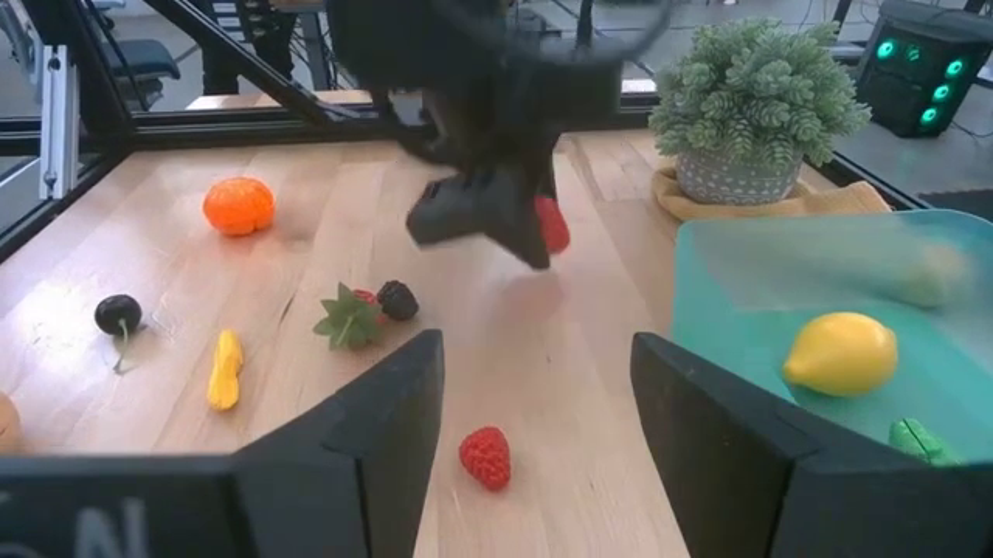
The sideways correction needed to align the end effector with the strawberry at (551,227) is 25 millimeters right.
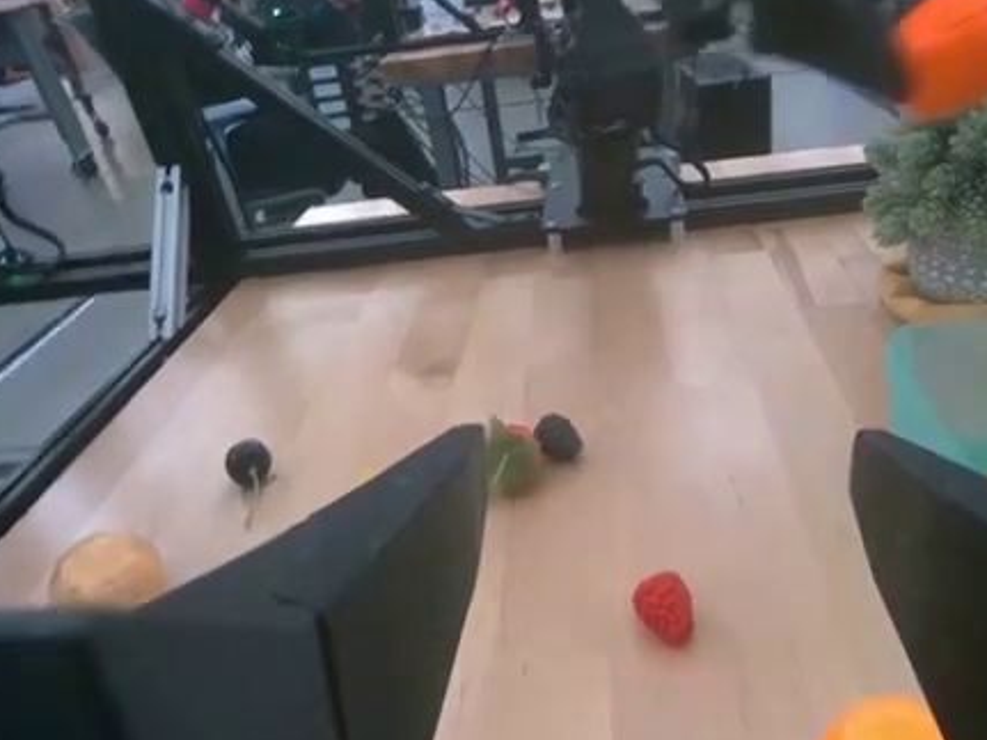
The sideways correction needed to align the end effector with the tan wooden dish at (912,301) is 187 millimeters right.
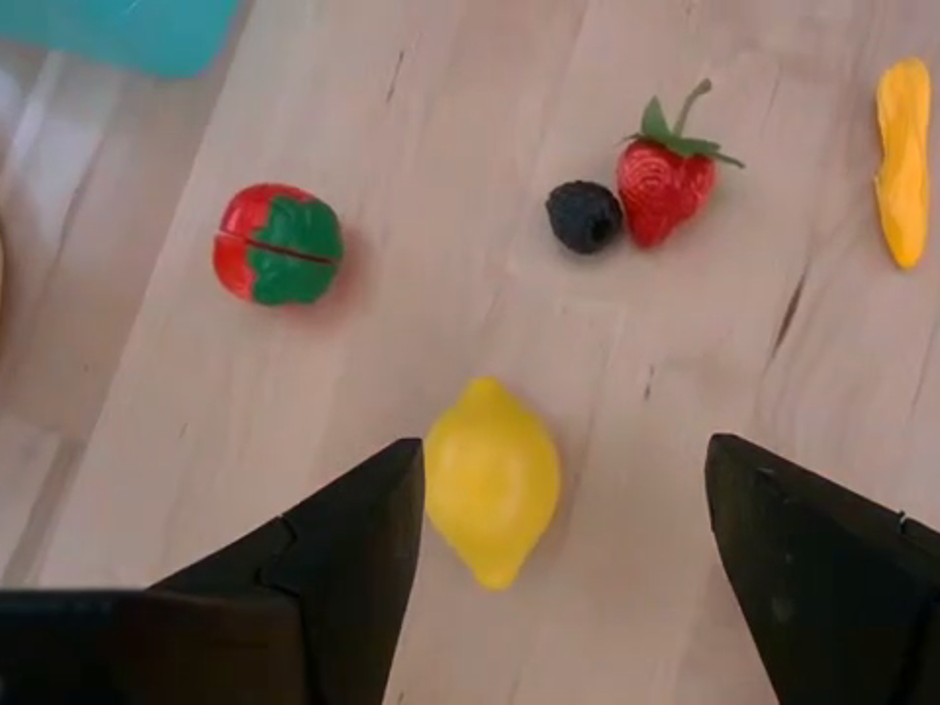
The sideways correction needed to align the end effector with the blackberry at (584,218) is 20 millimeters right.
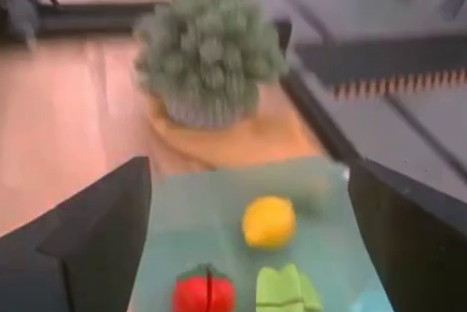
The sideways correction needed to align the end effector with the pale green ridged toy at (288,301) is 48 millimeters right.
